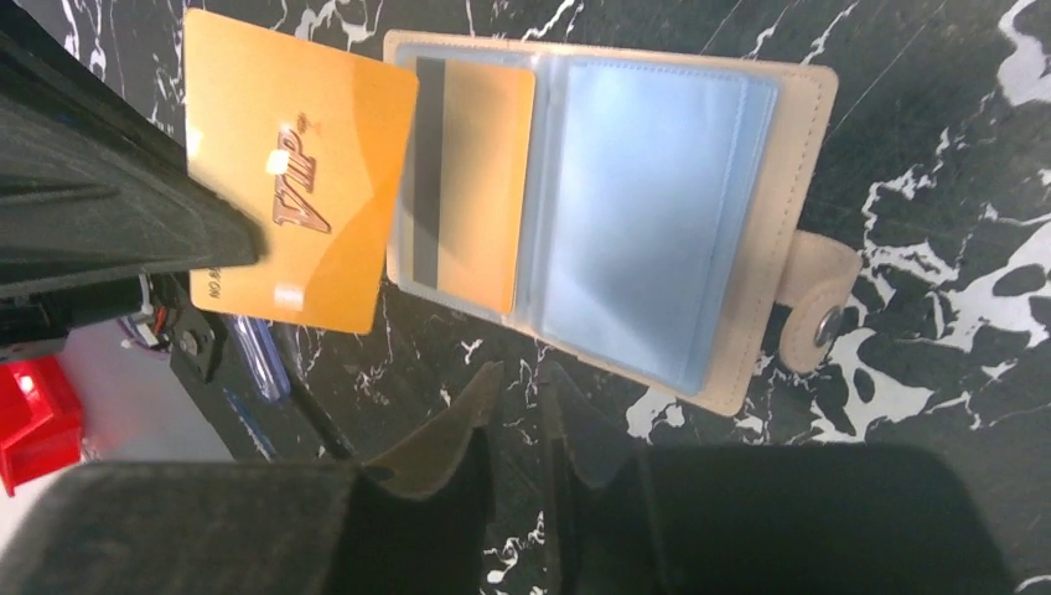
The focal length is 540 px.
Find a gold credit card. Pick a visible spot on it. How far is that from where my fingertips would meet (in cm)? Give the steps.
Where the fingertips would meet: pixel (498, 367), depth ≈ 14.9 cm
Gold credit card: pixel (300, 105), depth ≈ 13.5 cm
Ahead = object depth - fingertip depth = 13.5 - 14.9 = -1.4 cm
Right of the fingertips ≈ -4.9 cm
Down from the fingertips ≈ -6.7 cm
Distance = √(ahead² + right² + down²) = √((-1.4)² + (-4.9)² + (-6.7)²) = 8.4 cm
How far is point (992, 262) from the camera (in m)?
0.125
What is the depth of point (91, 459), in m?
0.744
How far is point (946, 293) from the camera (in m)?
0.132
